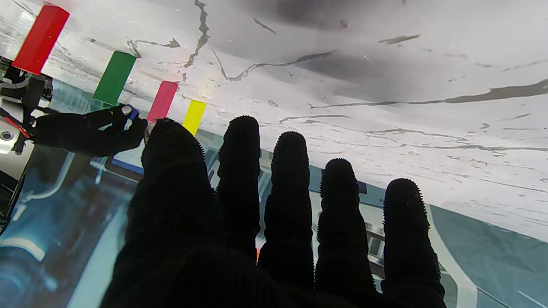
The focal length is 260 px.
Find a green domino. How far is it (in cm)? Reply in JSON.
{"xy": [114, 78], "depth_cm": 20.2}
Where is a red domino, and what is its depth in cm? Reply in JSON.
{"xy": [53, 16], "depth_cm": 15.4}
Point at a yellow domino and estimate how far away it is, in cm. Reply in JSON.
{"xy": [195, 110], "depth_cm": 30.1}
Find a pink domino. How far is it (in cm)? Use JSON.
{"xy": [160, 108], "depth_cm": 25.5}
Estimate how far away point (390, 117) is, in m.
0.141
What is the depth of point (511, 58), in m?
0.069
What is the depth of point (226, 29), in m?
0.109
